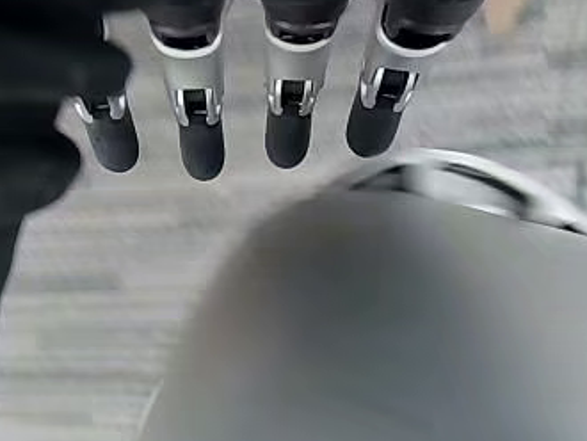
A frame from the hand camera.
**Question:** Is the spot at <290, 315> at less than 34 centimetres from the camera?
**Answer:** Yep.

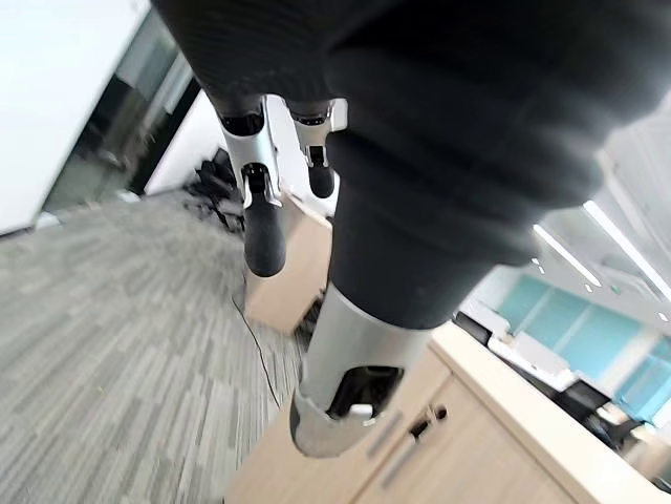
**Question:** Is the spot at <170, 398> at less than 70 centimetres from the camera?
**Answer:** Nope.

